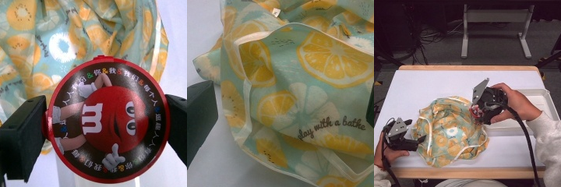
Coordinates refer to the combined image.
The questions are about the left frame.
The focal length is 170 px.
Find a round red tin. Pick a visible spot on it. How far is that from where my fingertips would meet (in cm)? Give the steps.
Where the fingertips would meet: at (103, 103), depth ≈ 11.2 cm
Round red tin: at (107, 125), depth ≈ 8.5 cm
Ahead = object depth − fingertip depth = 8.5 − 11.2 = -2.7 cm
Right of the fingertips ≈ 0.0 cm
Down from the fingertips ≈ 1.0 cm
Straight-line distance = √(ahead² + right² + down²) = √((-2.7)² + 0.0² + 1.0²) = 2.9 cm
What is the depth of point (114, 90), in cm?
8.6
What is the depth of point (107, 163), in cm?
8.5
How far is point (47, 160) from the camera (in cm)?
23.2
